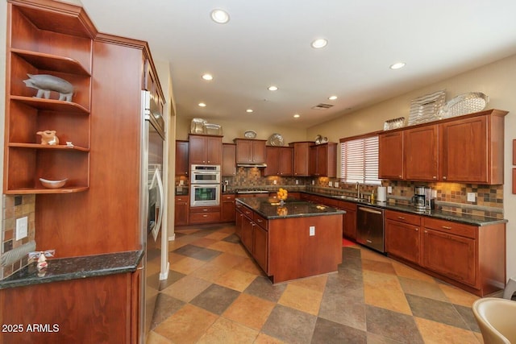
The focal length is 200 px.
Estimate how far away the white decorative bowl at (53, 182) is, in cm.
126.6
